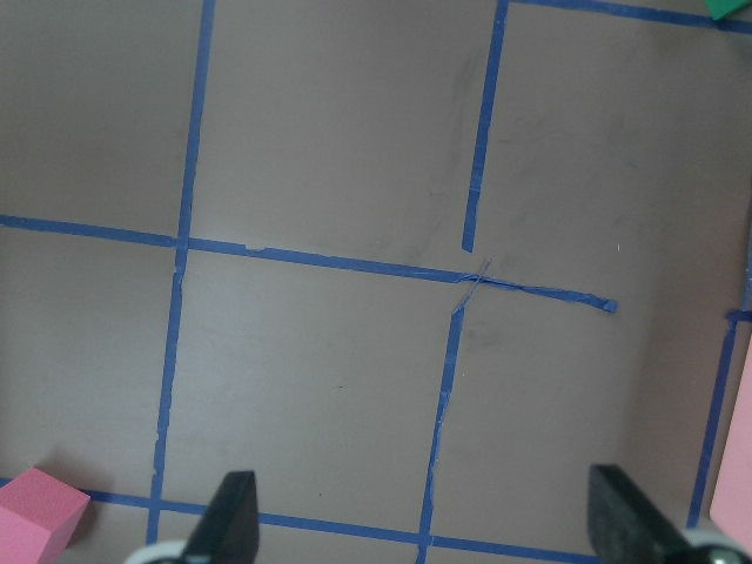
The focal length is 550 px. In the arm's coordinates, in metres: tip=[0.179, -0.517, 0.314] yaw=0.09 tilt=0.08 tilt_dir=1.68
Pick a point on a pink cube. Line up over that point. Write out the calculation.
Pink cube: at (40, 508)
Going straight down, the gripper lands at: (396, 342)
Gap right in the picture ≈ -0.297 m
Gap up in the picture ≈ -0.129 m
Picture right, in the arm's axes = (cos(yaw), sin(yaw)) = (cos(0.09), sin(0.09)) = (0.996, 0.090)
Picture up, in the arm's axes = (-sin(yaw), cos(yaw)) = (-0.090, 0.996)
Move = gap right · picture right + gap up · picture up = -0.297 · (0.996, 0.090) + (-0.129) · (-0.090, 0.996) = (-0.284, -0.155) m
Target = tip + move = (0.179, -0.517) + (-0.284, -0.155) = (-0.105, -0.672) m
Distance to move = √((-0.284)² + (-0.155)²) = 0.324 m
Already lined up (within 0.02 m)? 0.324 ≥ 0.02, so no
